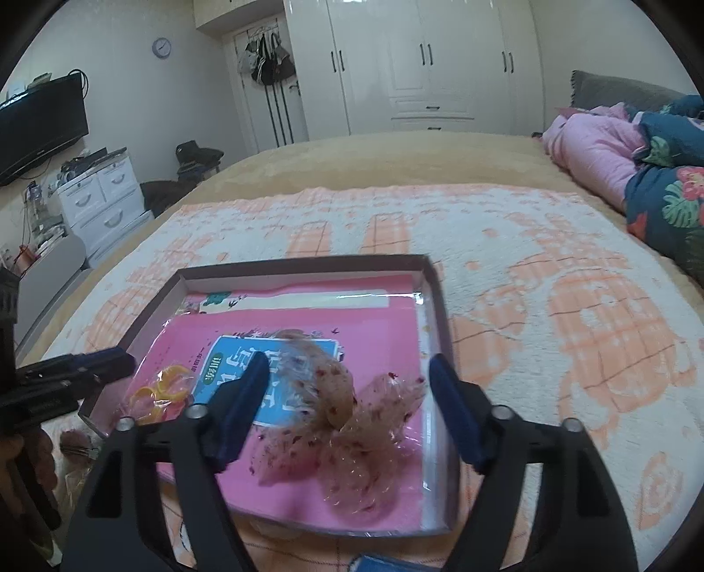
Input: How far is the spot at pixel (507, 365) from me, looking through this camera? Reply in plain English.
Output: The range from the camera to the spot at pixel (507, 365) is 17.9 centimetres.
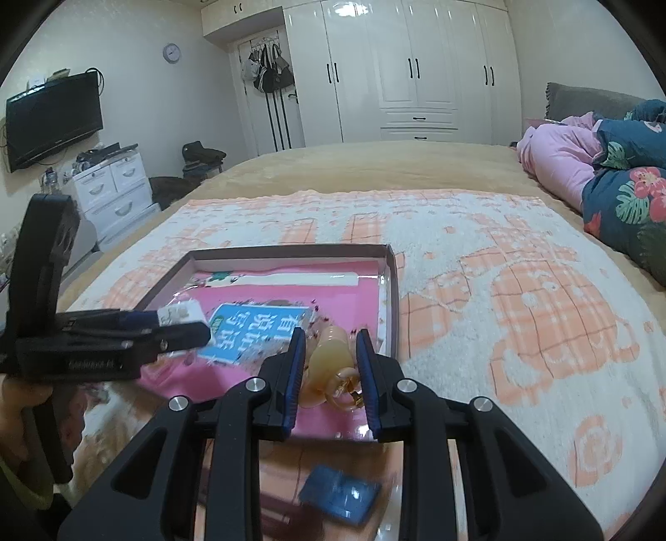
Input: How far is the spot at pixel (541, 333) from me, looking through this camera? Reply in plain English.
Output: The range from the camera to the spot at pixel (541, 333) is 19.1 centimetres.
